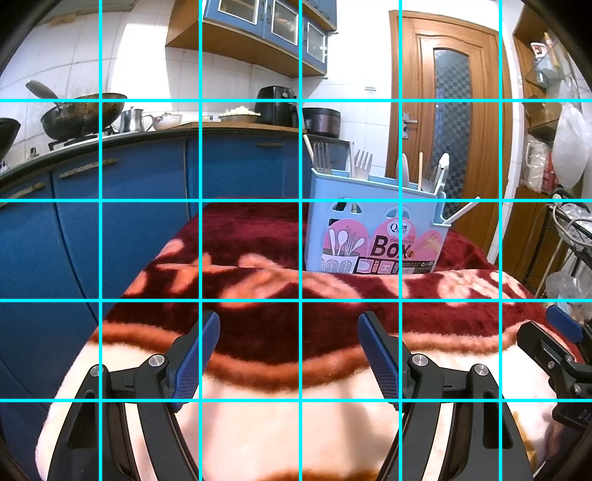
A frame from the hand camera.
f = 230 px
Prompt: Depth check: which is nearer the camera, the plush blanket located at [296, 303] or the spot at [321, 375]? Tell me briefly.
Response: Looks like the spot at [321, 375].

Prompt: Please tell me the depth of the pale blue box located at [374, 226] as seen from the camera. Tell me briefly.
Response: Estimated at 0.239 m.

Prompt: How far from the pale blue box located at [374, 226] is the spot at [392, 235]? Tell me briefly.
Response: Estimated: 0.026 m.

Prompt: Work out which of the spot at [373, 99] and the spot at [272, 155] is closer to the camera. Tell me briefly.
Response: The spot at [272, 155], it seems.

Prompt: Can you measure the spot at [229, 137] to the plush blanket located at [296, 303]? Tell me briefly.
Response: Close to 0.643 m.

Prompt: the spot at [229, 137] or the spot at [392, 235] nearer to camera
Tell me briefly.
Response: the spot at [392, 235]

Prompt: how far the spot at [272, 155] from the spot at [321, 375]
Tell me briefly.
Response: Somewhere around 0.861 m.

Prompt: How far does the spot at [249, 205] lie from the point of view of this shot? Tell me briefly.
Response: Its depth is about 0.492 m.

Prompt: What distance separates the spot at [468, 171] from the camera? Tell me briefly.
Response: The depth is 1.057 m.

